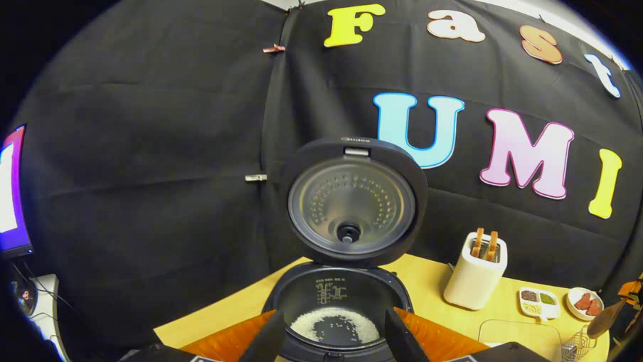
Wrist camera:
Query: Is pixel (374, 242) further away from the camera than pixel (213, 170)? (Y/N)
Result: N
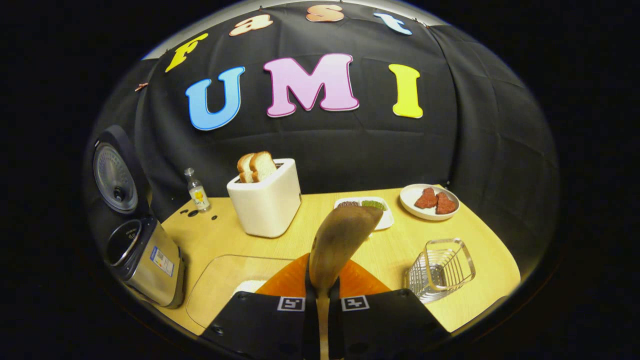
Query: Is pixel (247, 89) further away from the camera than pixel (440, 179)? (Y/N)
Result: N
